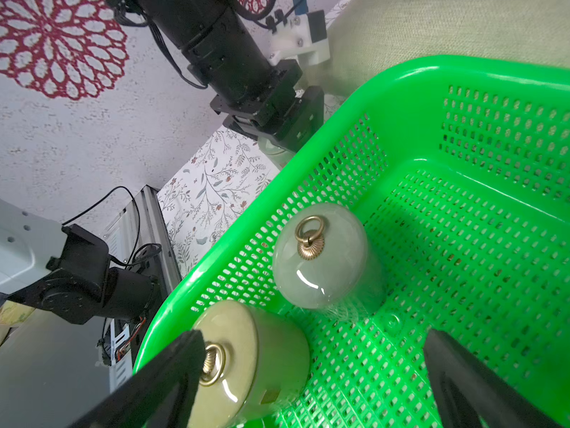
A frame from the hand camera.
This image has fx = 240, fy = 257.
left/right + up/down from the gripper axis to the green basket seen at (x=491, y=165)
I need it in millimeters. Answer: Right by 165 millimeters / up by 22 millimeters
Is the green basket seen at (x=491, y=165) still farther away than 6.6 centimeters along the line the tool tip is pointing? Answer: Yes
